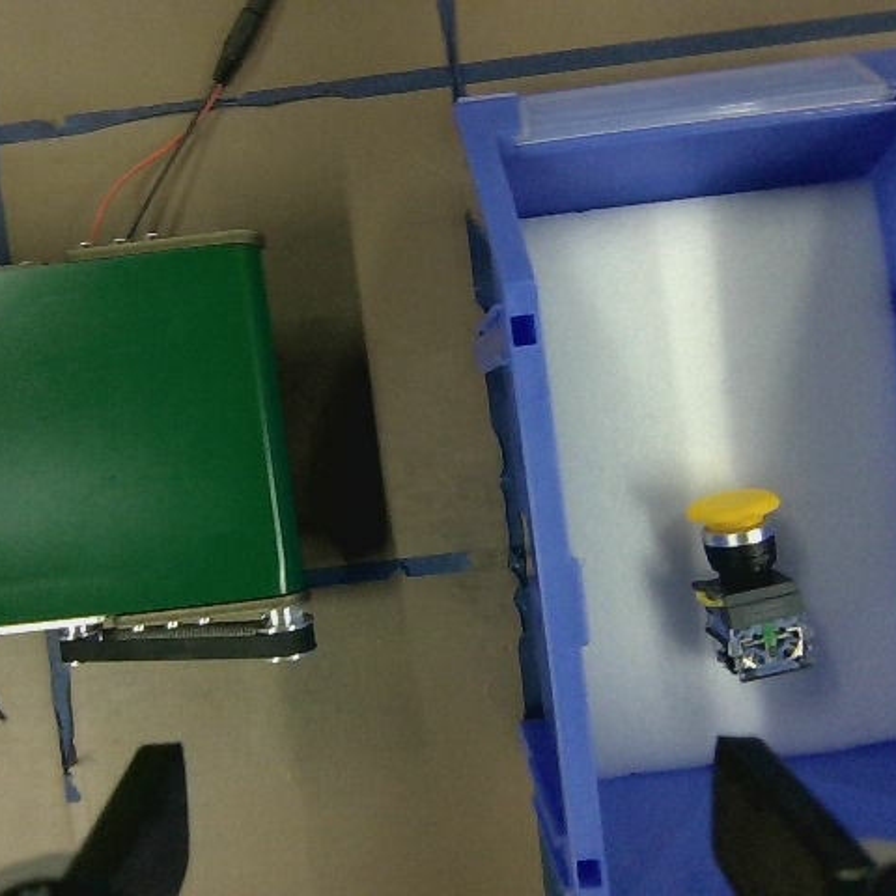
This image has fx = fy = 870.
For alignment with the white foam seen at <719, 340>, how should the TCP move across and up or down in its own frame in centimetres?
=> Right: 14.2cm / up: 8.0cm.
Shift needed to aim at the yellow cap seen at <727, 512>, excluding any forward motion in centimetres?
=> Right: 13.6cm / up: 0.7cm.
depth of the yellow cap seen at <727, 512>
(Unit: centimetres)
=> 37.2cm.
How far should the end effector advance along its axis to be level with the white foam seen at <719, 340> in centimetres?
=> 24.7cm.
